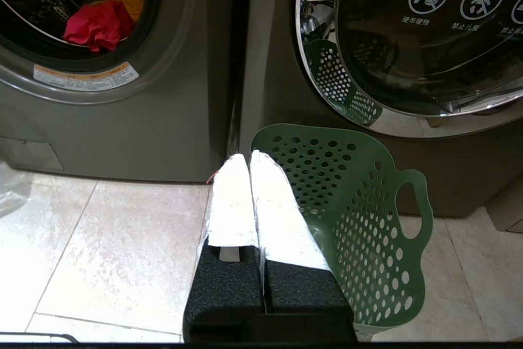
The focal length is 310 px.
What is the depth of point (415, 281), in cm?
46.2
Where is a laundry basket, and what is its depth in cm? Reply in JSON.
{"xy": [336, 163], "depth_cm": 68.5}
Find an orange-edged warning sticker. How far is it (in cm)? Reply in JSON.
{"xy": [99, 81], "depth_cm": 64.9}
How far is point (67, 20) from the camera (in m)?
0.696
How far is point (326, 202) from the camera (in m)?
0.783
